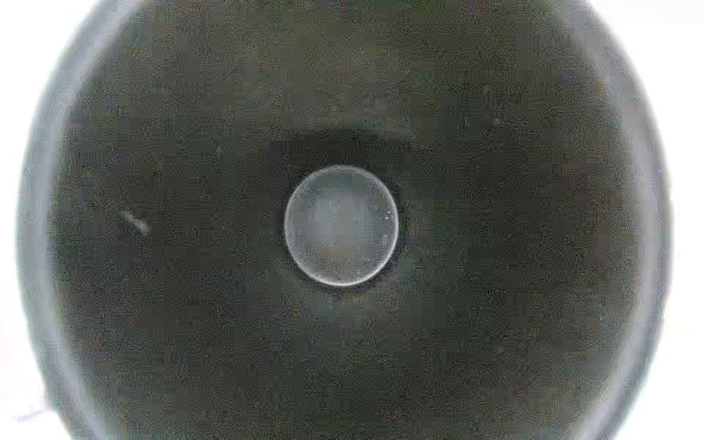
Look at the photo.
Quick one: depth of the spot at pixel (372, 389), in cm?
6.7 centimetres.

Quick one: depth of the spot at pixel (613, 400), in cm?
4.0 centimetres.

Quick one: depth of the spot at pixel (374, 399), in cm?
6.5 centimetres.

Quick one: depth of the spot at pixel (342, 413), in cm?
6.7 centimetres.

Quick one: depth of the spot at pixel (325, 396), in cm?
6.7 centimetres.

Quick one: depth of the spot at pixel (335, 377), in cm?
7.7 centimetres.

